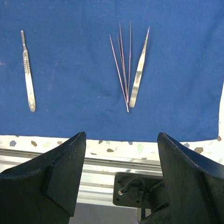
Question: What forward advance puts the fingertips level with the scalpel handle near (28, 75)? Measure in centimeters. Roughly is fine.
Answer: Approx. 17 cm.

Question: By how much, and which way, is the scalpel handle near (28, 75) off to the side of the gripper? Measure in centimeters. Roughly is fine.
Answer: Close to 16 cm left.

